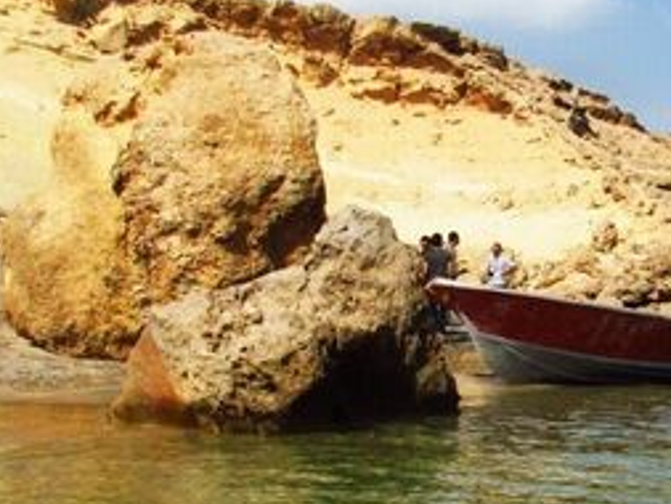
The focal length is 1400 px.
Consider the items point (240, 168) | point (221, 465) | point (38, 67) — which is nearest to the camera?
point (221, 465)

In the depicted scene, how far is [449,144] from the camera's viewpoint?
45.9 m

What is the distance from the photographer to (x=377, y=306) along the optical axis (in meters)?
13.0

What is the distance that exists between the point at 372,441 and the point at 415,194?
3081 cm

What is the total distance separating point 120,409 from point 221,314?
1.20m

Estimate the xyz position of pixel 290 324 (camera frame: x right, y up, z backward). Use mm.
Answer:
(-378, -635, -12504)

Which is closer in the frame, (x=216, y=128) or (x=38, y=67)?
(x=216, y=128)

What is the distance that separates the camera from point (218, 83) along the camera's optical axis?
52.5 ft

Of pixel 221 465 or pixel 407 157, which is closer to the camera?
pixel 221 465

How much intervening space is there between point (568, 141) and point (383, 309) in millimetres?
34335

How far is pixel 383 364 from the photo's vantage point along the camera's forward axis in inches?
527

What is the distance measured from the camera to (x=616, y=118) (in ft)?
187

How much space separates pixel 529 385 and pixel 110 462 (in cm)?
984

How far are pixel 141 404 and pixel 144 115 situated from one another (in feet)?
15.1

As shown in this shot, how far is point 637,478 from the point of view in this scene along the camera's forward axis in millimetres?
10641

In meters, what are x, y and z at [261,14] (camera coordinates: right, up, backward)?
(-2.50, 8.14, -48.84)

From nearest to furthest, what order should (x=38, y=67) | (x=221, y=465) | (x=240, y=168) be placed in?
(x=221, y=465) < (x=240, y=168) < (x=38, y=67)

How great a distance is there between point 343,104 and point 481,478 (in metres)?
37.8

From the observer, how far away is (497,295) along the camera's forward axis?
18.6m

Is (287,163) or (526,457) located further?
(287,163)

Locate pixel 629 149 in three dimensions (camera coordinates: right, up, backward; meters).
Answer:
(11.01, 3.83, -51.77)

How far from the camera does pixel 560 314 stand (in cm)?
1898

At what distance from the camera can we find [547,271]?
32291 mm
